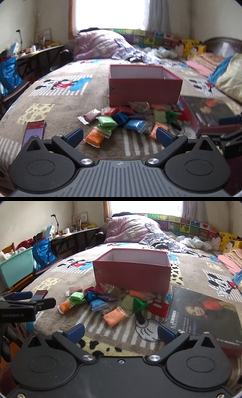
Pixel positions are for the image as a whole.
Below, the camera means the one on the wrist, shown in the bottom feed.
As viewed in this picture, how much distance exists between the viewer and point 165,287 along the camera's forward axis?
365 mm

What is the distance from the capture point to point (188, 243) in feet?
3.533

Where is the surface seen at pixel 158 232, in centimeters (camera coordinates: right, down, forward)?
(43.7, -79.8, 112.5)

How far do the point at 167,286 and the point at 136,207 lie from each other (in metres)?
1.758

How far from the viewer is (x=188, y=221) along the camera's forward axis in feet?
3.850

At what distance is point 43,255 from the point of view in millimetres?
1035

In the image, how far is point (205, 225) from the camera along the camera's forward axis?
107.6 cm

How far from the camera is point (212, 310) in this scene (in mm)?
261

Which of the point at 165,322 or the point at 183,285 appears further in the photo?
the point at 183,285

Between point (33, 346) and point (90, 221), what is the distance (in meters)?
2.319

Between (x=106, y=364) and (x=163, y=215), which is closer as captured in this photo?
(x=106, y=364)

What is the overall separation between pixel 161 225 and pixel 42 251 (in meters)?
1.721

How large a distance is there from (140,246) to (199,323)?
98.0 cm

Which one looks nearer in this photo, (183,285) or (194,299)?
(194,299)

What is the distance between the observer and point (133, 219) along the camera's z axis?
46.89 inches

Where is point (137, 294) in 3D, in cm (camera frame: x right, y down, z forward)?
(5.0, -1.5, 36.2)

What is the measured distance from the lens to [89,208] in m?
1.565
